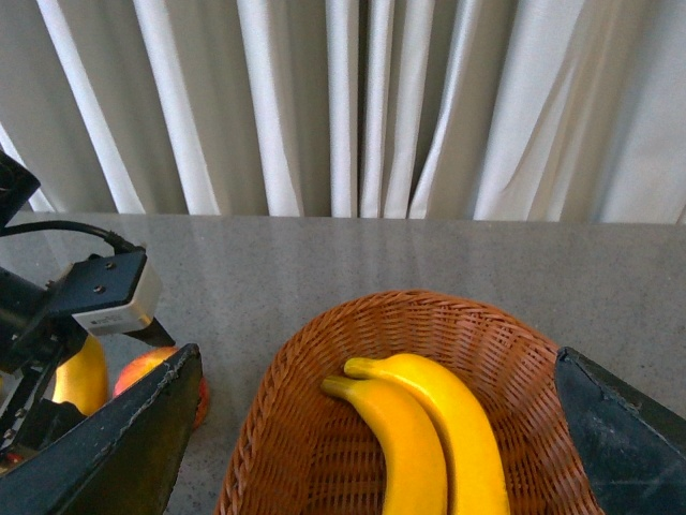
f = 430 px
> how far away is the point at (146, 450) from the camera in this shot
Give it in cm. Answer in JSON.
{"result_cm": 7.5}
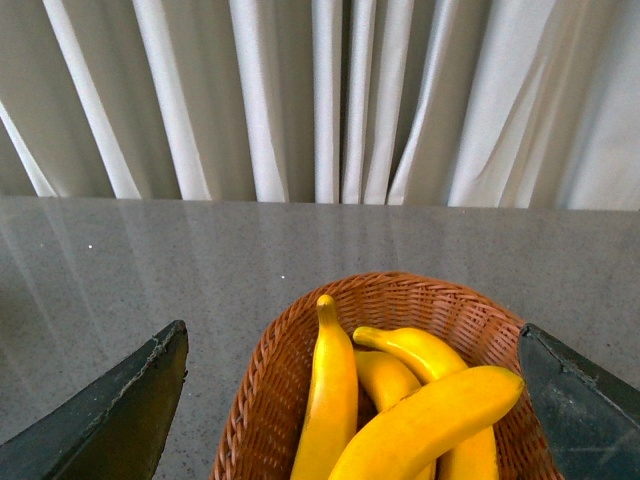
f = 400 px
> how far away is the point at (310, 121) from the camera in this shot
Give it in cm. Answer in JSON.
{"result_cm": 60.6}
